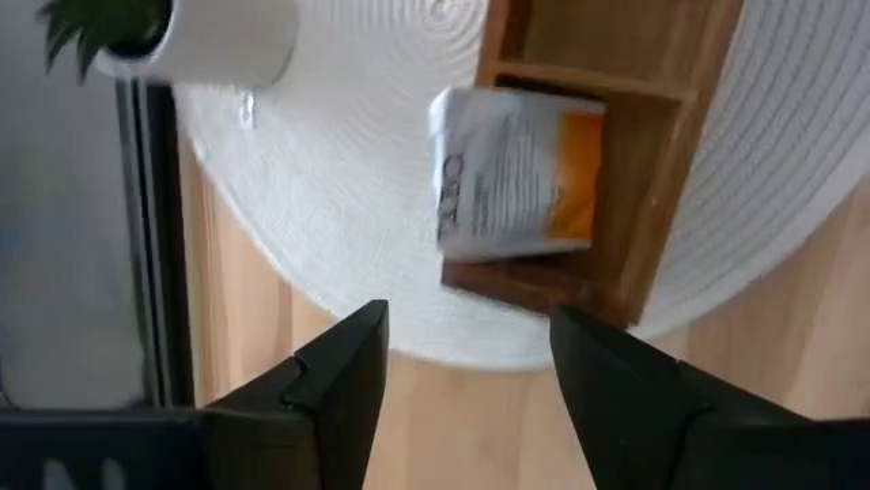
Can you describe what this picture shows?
A gripper's two dark fingers point toward a wooden box with compartments and a white-and-orange packet in it, on a round white woven mat near a potted green plant.
can u tell if the white-and-orange tea sachet located at (519, 172) is left or right of gripper
Right
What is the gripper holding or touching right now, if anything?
Nothing that can be seen
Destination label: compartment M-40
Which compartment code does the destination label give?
The label gives compartment M-40.
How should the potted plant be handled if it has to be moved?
Hold it by its pot and keep it upright so the leaves aren't damaged.
